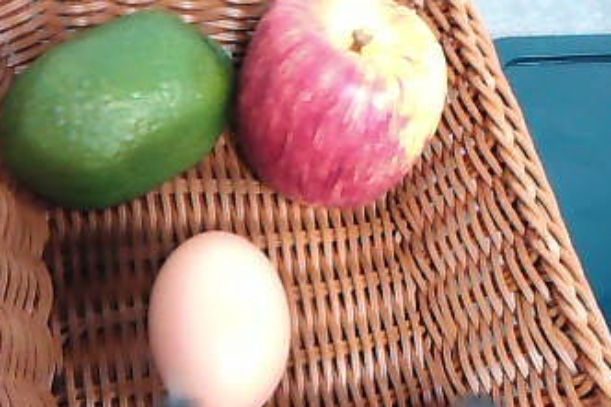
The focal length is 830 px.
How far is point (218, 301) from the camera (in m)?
0.247
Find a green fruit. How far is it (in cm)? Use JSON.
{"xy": [120, 109], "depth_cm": 25.2}
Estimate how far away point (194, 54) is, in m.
0.271
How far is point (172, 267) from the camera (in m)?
0.254
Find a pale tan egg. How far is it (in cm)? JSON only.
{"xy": [219, 313], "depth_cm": 24.5}
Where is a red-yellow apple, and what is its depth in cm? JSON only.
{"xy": [341, 81], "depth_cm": 26.0}
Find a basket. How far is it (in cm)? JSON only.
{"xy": [440, 293], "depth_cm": 30.3}
